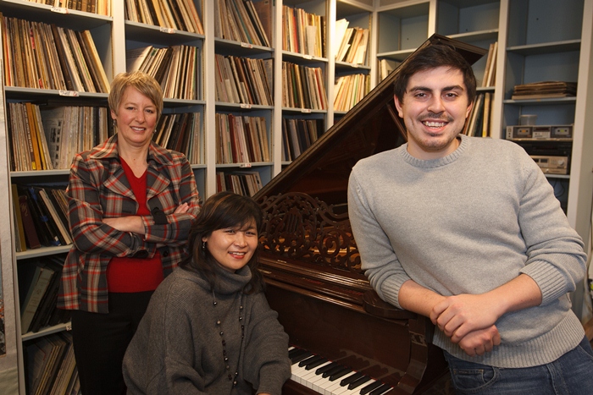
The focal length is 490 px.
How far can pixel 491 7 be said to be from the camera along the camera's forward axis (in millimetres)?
3930

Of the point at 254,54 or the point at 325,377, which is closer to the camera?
the point at 325,377

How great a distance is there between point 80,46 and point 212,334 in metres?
1.71

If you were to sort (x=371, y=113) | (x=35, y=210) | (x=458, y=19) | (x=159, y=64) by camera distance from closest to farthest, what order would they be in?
(x=371, y=113), (x=35, y=210), (x=159, y=64), (x=458, y=19)

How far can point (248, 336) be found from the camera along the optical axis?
1.54 metres

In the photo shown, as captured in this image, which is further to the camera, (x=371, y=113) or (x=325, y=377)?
(x=371, y=113)

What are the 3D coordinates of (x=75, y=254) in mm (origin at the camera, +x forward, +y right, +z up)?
(1837, -825, -212)

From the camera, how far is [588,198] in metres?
3.40

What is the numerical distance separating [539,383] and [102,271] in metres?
1.42

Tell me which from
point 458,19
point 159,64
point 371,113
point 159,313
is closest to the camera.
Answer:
point 159,313

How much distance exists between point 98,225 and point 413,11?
349 cm

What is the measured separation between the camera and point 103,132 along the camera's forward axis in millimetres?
2506

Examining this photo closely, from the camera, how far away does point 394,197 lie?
1.25 metres

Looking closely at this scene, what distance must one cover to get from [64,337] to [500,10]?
11.5 ft

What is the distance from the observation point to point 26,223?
229cm

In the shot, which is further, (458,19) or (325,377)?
(458,19)

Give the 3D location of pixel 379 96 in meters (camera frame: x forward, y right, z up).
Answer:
(1.66, 0.28, 0.34)

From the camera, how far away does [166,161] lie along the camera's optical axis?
195 cm

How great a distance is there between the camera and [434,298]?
3.85 feet

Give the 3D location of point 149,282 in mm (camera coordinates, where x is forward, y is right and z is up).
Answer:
(1838, -550, -320)

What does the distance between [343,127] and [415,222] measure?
0.60 m

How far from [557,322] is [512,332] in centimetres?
13

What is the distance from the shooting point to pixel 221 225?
156cm
